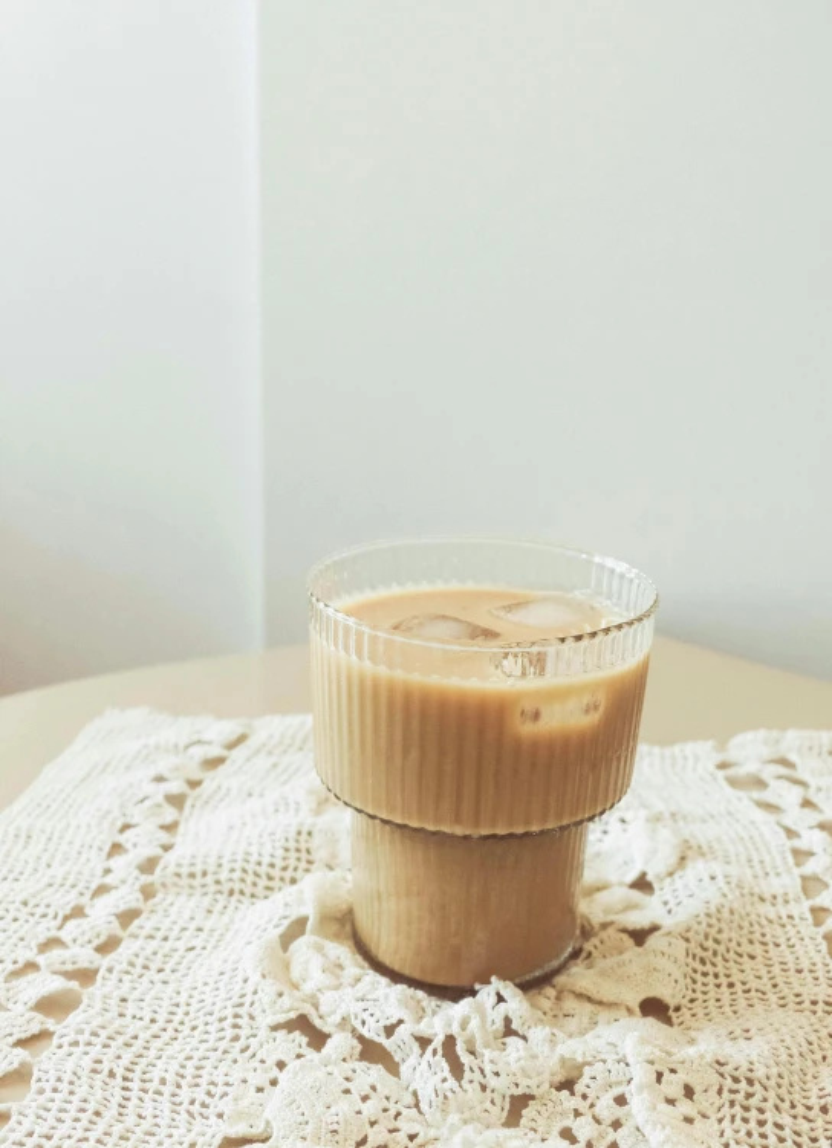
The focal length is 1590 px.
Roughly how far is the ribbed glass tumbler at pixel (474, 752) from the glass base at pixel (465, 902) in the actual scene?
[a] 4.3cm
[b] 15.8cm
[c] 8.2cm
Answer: a
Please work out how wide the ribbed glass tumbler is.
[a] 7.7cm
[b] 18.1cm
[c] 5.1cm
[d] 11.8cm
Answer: a
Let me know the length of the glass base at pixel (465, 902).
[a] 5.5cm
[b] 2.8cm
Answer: a
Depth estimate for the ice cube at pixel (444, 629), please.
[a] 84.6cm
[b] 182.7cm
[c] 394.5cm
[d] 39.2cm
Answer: d
